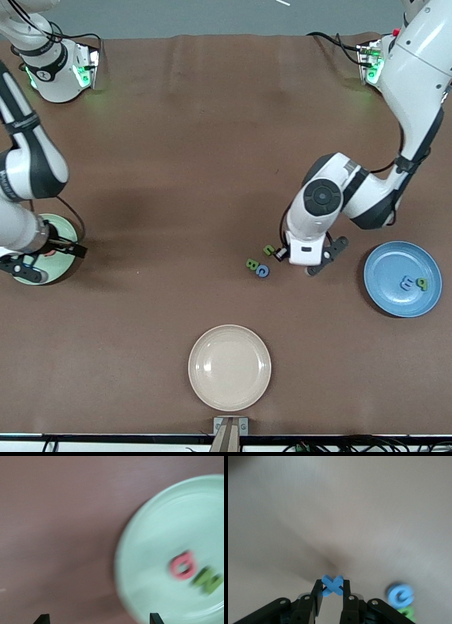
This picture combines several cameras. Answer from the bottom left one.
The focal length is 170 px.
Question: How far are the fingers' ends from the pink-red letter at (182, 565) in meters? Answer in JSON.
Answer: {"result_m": 0.122}

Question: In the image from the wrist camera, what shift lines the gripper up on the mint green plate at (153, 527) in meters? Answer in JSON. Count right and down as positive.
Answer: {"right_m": 0.062, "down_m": -0.087}

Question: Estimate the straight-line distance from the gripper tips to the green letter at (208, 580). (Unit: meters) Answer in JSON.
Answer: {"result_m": 0.148}

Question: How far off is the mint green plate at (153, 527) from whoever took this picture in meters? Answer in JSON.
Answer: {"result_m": 0.202}

